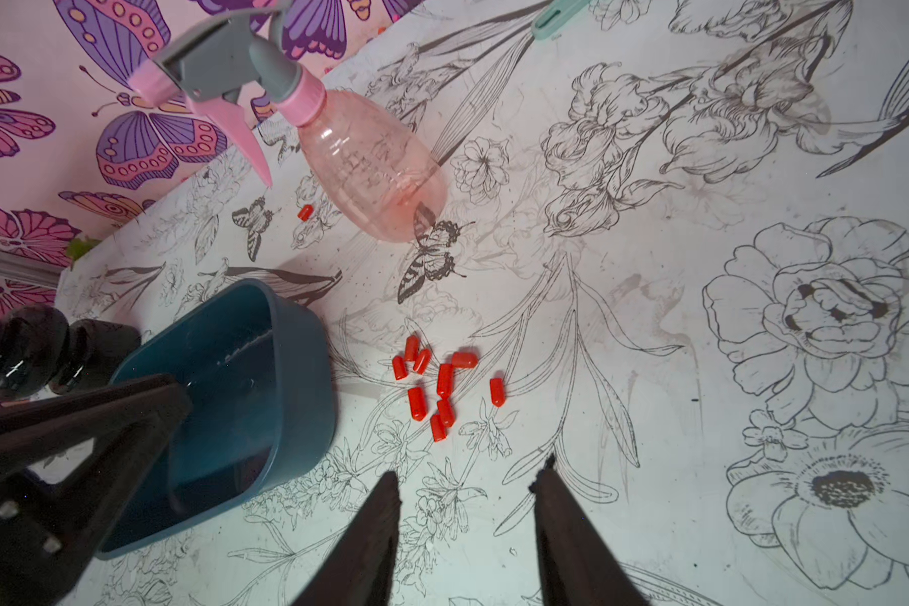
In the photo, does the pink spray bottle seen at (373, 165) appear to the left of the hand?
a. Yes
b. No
a. Yes
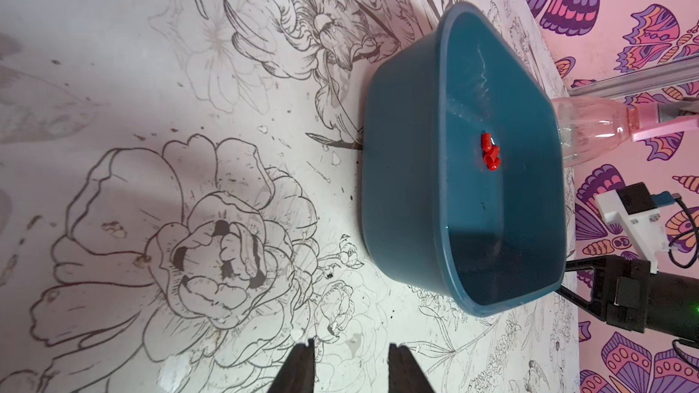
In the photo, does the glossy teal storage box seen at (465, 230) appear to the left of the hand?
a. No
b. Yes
a. No
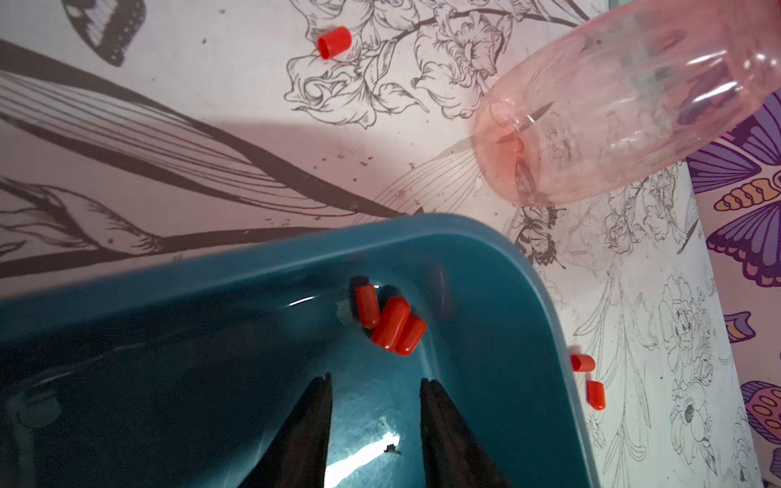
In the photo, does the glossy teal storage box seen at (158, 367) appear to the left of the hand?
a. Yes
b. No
a. Yes
